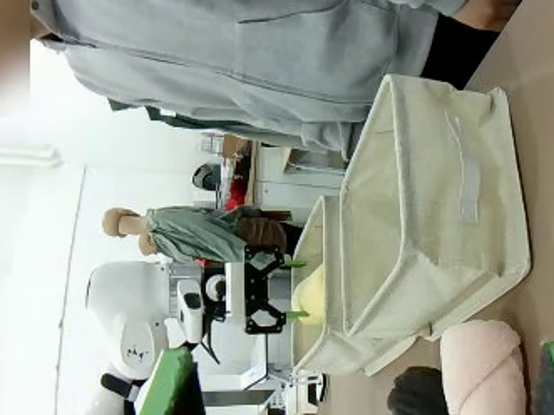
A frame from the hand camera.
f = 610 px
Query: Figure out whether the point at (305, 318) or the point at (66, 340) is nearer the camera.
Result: the point at (305, 318)
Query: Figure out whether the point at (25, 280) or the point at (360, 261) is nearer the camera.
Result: the point at (360, 261)
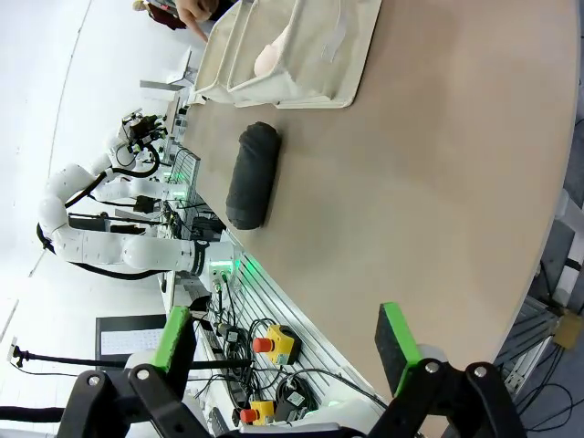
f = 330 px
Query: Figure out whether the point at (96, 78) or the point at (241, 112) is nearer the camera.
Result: the point at (241, 112)
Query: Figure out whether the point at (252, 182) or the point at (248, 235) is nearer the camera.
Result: the point at (252, 182)
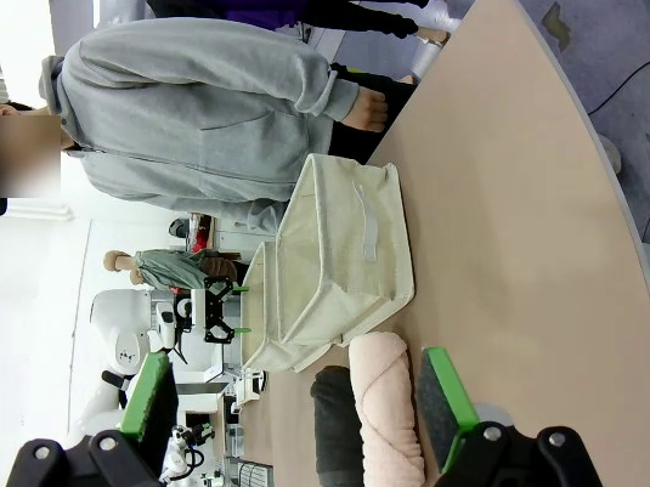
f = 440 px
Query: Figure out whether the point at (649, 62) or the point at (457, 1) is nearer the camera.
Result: the point at (649, 62)
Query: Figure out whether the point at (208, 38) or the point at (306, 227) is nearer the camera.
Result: the point at (208, 38)
